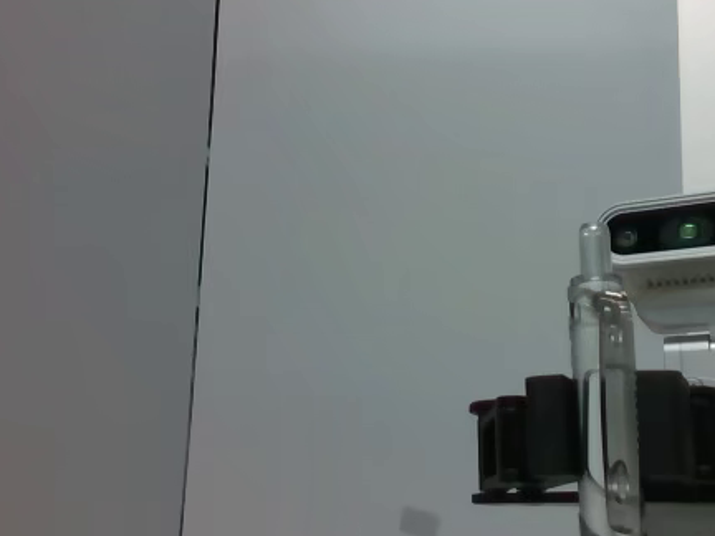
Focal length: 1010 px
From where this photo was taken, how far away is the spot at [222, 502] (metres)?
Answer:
about 0.831m
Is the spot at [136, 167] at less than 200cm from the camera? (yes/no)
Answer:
yes
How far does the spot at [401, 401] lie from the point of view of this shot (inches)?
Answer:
about 32.1in
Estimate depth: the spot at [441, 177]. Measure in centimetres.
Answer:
about 85.0cm
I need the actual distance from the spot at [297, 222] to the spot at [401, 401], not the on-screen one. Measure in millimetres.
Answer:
about 180mm
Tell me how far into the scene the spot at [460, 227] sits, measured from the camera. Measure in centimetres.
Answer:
about 83.5cm
